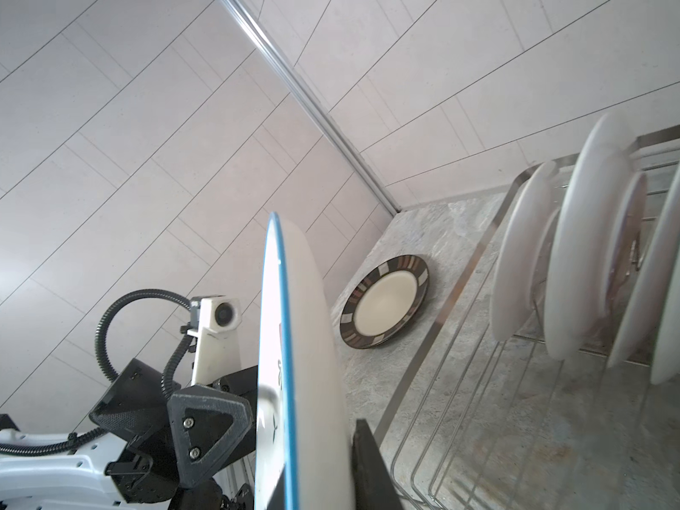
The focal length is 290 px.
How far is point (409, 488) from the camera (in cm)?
34.4
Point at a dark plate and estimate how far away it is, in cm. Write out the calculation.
Position in the image: (405, 262)
Opposite edges: (344, 341), (424, 261)
Apparent size = sqrt((424 - 344)**2 + (341 - 261)**2) = 113 px
Real size ~ 22.0 cm
Depth = focal length * real size / apparent size = 290 * 22.0 / 113 = 56.5 cm
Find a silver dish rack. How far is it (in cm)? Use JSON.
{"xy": [530, 431], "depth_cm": 29.4}
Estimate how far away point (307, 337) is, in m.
0.08
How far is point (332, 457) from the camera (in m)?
0.07
